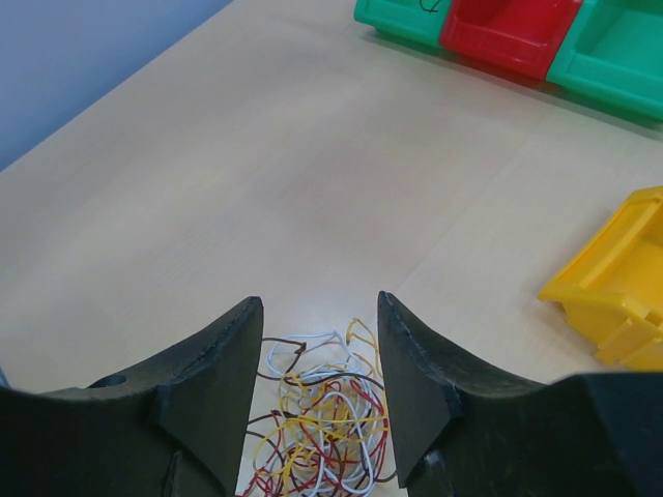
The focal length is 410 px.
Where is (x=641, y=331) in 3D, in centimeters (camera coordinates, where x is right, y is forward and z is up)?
(17.0, 22.3, -4.5)

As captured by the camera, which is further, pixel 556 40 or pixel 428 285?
pixel 556 40

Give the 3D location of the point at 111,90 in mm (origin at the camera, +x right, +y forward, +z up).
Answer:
(-315, 575, 228)

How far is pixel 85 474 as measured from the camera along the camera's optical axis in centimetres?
5.0

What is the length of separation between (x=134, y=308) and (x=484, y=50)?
1.410 feet

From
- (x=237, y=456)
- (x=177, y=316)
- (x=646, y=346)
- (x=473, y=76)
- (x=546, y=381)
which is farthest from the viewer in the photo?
(x=473, y=76)

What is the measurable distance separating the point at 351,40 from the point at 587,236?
14.64 inches

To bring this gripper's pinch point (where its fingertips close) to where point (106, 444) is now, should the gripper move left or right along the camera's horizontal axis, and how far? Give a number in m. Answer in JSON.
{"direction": "left", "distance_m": 0.024}

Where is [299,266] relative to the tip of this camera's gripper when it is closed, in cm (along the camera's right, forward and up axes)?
(-2.5, 21.9, 0.5)

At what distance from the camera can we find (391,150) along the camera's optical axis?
0.42 metres

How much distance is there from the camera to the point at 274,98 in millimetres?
494

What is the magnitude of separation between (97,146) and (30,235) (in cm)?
13.6

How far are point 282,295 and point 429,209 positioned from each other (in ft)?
0.50

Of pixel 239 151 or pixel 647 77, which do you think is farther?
pixel 239 151

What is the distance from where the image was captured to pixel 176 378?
7.6cm

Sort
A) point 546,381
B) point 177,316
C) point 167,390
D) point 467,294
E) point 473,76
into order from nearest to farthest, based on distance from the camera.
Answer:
1. point 167,390
2. point 546,381
3. point 467,294
4. point 177,316
5. point 473,76

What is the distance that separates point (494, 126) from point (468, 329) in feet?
0.71

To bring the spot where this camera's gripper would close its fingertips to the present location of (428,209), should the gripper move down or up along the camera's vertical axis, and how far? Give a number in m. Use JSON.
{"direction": "up", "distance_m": 0.057}

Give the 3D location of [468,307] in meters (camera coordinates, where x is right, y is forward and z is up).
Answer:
(0.106, 0.320, -0.044)

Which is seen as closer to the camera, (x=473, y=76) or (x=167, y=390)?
(x=167, y=390)

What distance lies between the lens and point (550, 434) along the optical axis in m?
0.04

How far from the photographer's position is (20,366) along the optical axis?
14.57 inches

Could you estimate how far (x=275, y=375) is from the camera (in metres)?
0.32

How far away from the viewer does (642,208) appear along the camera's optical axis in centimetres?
28.8

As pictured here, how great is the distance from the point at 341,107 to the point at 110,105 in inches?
13.01

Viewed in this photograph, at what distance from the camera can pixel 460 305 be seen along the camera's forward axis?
1.055 feet

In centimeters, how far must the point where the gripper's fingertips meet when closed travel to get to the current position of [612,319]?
19.5
